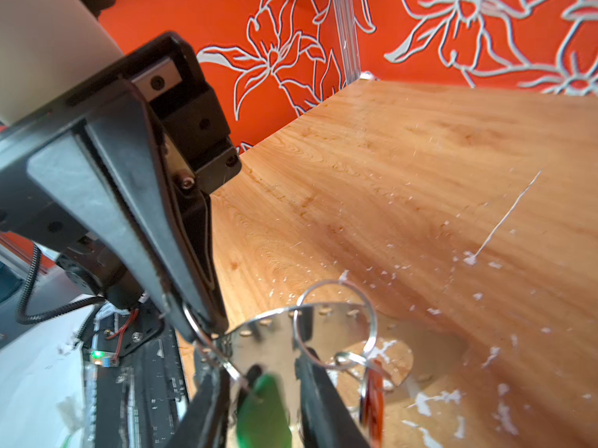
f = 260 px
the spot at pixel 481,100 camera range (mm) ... 545
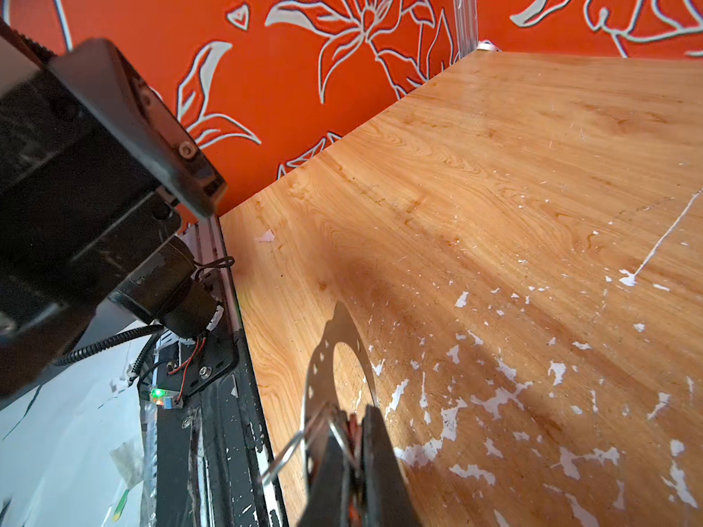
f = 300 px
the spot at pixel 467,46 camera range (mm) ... 731
